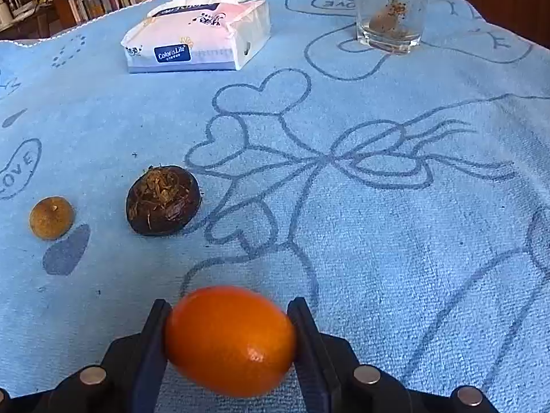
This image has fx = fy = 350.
Q1. Determine the distance from the dark round fruit near x=163, y=201 to the tissue pack near x=199, y=34. Give it in cm. No need to be exact. Leave out the unit.
A1. 18

Q2. Can I get the width of the dark round fruit near x=163, y=201? Give it in cm. No need to be exact. Leave out the unit.
A2. 4

Q3. Please identify which of the soft blue cloth and the small tan fruit near x=51, y=218 is nearest the camera.
A3. soft blue cloth

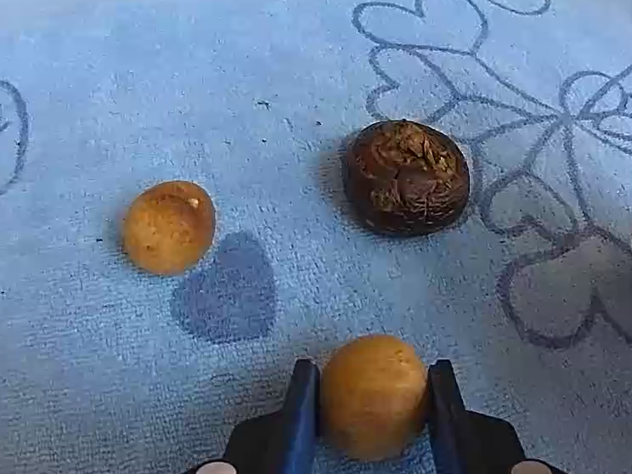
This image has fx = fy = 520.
Q4. Can I get the width of the tan fruit? Give it in cm. No need to be exact. Leave out the unit.
A4. 2

